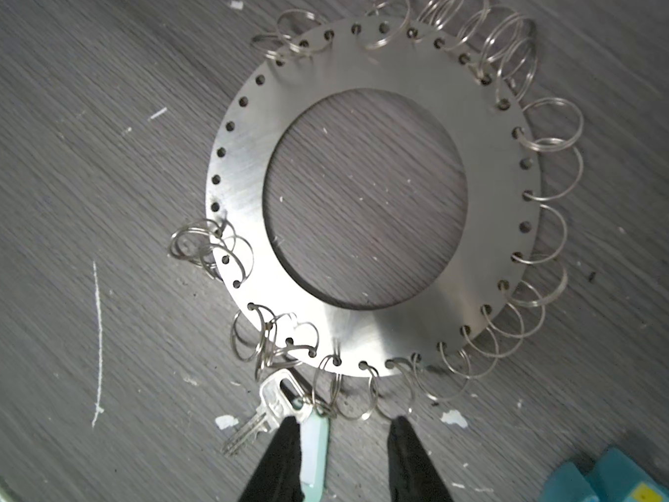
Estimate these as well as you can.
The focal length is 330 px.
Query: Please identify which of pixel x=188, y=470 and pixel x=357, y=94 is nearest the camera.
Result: Pixel x=357, y=94
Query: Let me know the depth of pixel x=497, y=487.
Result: 142 mm
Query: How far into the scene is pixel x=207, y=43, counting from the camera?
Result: 149 mm
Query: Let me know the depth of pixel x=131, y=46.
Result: 155 mm
